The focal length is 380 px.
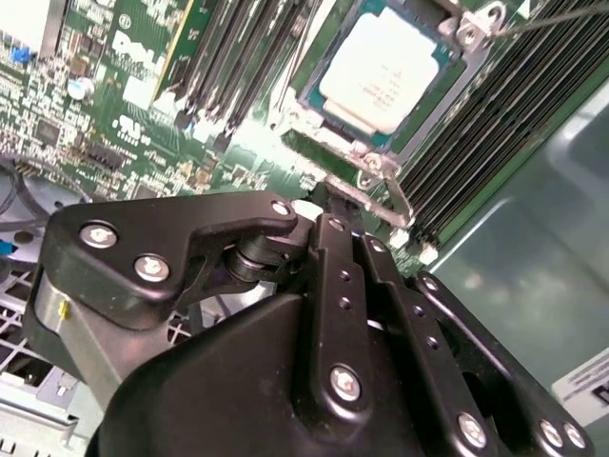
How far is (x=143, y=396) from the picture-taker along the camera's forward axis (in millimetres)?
55

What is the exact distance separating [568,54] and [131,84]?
20.6 cm

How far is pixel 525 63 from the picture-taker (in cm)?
17.1

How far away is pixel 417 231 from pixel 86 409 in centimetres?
19.6

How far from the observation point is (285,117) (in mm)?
186

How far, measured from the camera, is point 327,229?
0.124m

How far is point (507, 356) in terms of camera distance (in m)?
0.104

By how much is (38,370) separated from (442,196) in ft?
0.773

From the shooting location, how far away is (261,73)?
178 millimetres

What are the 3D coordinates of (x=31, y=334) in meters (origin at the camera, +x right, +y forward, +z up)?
(-0.059, 0.082, -0.024)

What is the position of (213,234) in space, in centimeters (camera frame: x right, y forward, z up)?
(-2.3, 9.5, -0.2)

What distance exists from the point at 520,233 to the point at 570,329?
2.23 inches

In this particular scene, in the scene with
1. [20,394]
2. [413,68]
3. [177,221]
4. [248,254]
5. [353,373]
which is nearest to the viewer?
[353,373]

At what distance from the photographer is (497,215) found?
0.200 m

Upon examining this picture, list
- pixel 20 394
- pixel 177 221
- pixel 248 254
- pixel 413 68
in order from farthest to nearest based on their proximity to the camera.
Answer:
1. pixel 20 394
2. pixel 413 68
3. pixel 248 254
4. pixel 177 221

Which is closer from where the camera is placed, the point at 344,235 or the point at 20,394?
the point at 344,235

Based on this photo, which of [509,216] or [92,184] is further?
[92,184]

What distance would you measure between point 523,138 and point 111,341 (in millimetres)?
200

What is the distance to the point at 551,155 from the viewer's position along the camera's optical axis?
185 millimetres

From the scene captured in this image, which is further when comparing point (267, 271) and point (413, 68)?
point (413, 68)

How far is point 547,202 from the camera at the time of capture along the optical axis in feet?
0.571

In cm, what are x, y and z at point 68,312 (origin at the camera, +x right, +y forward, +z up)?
(-4.5, 7.2, -1.7)

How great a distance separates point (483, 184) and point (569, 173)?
1.55 inches
